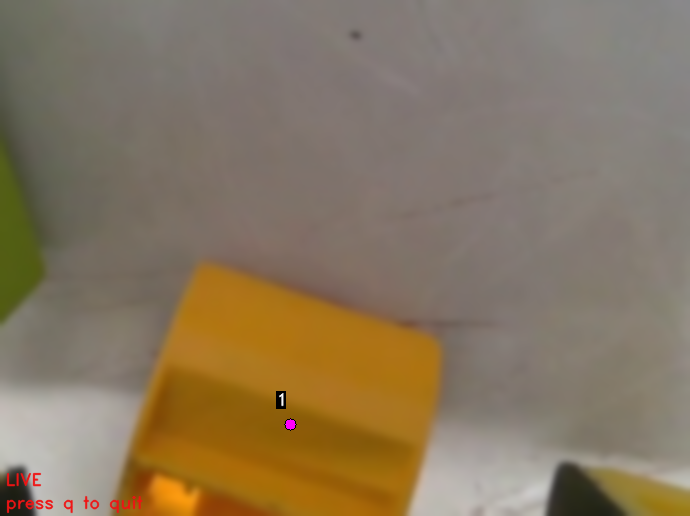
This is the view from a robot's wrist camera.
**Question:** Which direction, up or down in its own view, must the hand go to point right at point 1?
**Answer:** up

